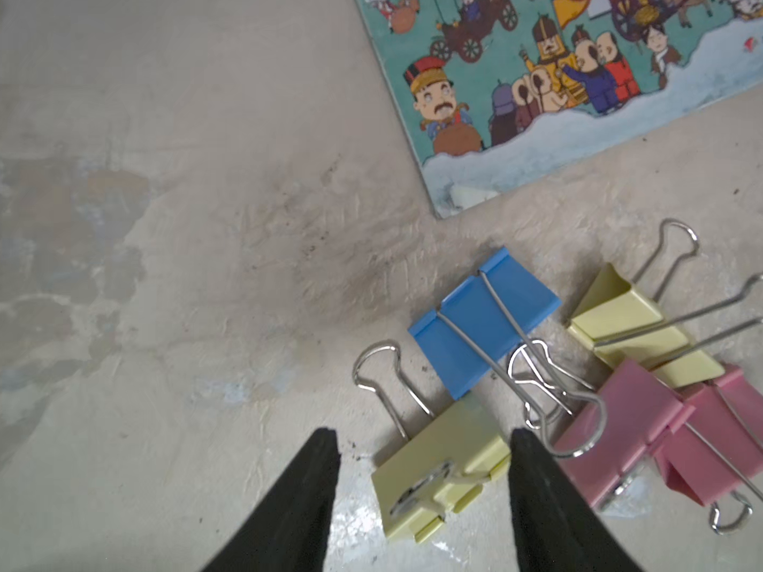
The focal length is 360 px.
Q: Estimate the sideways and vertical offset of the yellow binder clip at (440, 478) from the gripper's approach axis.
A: 0.5 centimeters right, 3.9 centimeters down
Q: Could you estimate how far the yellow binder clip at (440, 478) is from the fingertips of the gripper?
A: 4.3 centimeters
